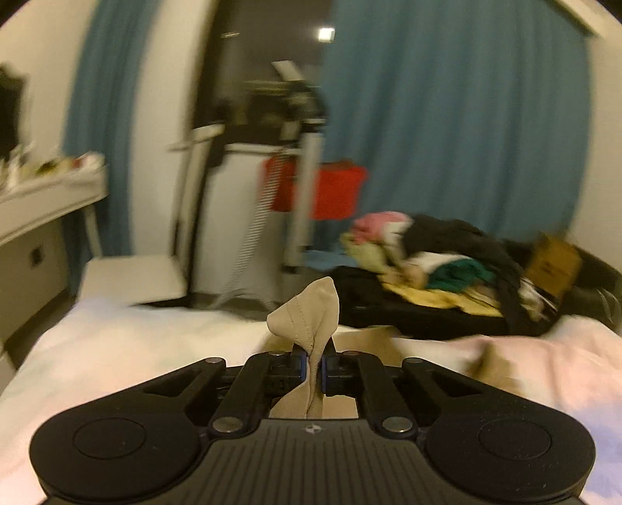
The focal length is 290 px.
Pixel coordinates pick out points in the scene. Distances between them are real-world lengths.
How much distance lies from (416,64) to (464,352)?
1.291 m

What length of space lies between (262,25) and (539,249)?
77.35 inches

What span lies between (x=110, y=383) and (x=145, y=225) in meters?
1.438

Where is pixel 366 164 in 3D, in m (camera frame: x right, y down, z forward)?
(0.236, -0.472, 1.231)

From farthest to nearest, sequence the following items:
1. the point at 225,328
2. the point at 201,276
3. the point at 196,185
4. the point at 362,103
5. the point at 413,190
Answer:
the point at 201,276 > the point at 413,190 > the point at 362,103 > the point at 196,185 > the point at 225,328

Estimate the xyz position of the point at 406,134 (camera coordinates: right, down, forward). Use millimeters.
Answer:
(428, -622, 1179)

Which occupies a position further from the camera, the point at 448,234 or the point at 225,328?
the point at 448,234

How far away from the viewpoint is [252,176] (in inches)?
51.32

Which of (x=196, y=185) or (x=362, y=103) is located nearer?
(x=196, y=185)

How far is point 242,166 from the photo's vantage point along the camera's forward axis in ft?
4.219

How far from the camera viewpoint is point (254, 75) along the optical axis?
1.233 metres

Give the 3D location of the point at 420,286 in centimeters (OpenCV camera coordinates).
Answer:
(37.1, 6.1, 95.8)

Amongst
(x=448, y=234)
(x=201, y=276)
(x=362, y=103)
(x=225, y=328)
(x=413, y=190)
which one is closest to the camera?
(x=225, y=328)

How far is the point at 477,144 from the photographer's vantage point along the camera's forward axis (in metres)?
1.176

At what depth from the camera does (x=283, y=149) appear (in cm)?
78.4

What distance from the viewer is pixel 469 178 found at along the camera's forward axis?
1247mm

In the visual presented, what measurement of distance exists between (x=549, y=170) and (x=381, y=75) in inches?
44.53

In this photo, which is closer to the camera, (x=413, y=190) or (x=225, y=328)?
(x=225, y=328)

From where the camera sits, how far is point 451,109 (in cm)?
111.8

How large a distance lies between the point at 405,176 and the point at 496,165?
53.3cm

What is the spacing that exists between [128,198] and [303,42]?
1263 millimetres

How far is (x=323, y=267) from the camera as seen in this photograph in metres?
1.086

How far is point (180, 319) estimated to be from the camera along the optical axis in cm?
34.3
